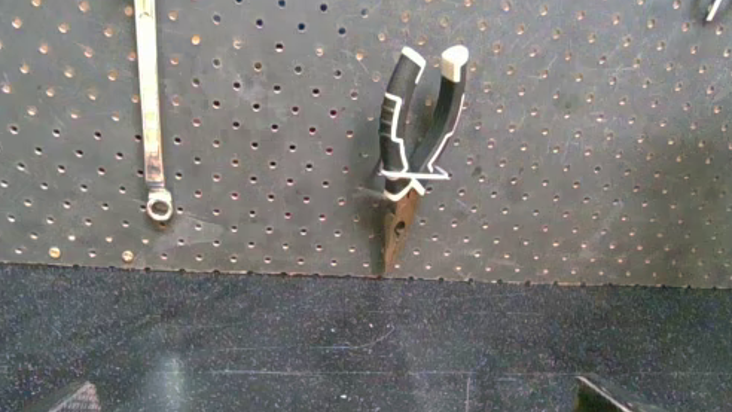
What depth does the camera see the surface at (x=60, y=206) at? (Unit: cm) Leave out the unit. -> 32.8
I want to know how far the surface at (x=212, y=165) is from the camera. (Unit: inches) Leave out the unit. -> 13.2
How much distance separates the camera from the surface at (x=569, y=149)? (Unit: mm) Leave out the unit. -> 379
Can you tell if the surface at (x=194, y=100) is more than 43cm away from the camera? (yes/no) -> no
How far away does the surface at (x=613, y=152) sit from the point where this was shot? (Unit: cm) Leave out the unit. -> 38.7
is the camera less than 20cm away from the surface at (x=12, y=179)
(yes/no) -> no
